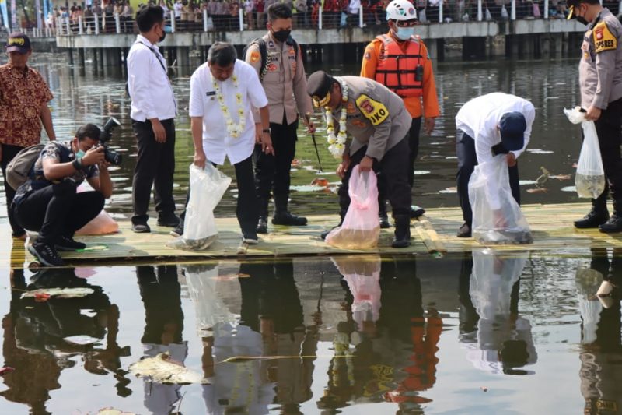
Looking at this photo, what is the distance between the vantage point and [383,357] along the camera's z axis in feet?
29.2

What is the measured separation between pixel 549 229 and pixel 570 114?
907 millimetres

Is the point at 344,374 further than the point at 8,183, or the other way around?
the point at 8,183

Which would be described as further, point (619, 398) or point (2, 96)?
point (2, 96)

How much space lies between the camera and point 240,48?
7128cm

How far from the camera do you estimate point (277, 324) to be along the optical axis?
10.0 m

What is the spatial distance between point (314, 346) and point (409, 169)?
4811 mm

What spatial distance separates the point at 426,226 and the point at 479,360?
15.9ft

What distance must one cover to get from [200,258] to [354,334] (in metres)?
3.10

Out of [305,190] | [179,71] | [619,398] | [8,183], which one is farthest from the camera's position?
[179,71]

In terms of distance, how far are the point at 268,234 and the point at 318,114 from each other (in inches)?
782

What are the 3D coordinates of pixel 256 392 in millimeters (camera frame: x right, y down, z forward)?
(-249, 848, 8186)

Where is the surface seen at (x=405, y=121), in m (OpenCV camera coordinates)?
(0.67, -0.61, 12.65)

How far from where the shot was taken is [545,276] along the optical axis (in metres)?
11.5

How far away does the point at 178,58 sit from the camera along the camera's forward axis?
73032 mm

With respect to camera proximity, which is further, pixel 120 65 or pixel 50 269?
pixel 120 65

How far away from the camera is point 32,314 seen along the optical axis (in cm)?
1056

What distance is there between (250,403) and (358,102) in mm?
4430

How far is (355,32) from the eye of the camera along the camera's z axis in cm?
6746

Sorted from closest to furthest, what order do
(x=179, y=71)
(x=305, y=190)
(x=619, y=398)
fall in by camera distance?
(x=619, y=398) < (x=305, y=190) < (x=179, y=71)

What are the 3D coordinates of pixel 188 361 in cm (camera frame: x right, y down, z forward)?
(-61, 77, 892)

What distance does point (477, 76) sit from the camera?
52314 millimetres

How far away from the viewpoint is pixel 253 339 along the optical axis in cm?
955
